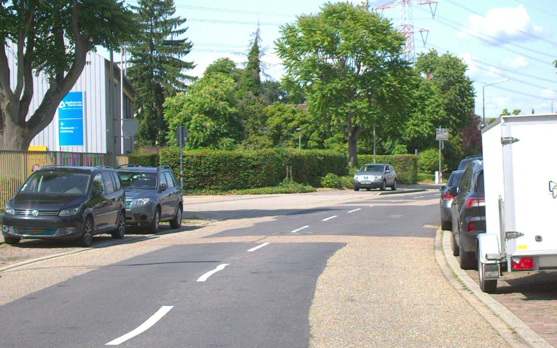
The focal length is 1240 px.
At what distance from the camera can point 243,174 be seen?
66531mm

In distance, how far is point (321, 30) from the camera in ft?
262

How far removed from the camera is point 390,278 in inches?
688

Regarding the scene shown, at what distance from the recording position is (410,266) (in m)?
19.6

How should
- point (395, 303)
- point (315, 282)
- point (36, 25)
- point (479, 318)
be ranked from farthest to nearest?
1. point (36, 25)
2. point (315, 282)
3. point (395, 303)
4. point (479, 318)

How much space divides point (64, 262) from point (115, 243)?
5.87 metres

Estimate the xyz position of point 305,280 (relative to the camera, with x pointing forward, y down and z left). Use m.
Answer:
(16.80, 1.44, -0.37)

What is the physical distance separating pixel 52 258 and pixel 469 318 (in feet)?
37.1

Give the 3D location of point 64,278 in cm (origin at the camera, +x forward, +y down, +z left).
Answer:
(1786, 150, 309)

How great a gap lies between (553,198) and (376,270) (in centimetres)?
543

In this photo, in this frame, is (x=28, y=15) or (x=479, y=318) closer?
(x=479, y=318)

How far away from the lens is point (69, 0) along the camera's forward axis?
115 ft

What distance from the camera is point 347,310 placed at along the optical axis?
13.2 m

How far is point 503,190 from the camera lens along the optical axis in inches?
605

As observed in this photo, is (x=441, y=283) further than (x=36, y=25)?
No

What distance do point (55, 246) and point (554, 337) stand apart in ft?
52.0

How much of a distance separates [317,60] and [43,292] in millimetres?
64145

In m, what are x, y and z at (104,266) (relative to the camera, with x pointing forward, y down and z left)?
(20.12, 1.50, 2.83)

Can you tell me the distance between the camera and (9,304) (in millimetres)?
14432

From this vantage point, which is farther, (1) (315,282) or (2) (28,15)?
(2) (28,15)

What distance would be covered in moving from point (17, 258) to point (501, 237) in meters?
10.5

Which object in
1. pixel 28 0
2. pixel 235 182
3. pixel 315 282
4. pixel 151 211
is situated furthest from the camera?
pixel 235 182

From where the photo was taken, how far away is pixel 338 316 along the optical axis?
12.7 metres
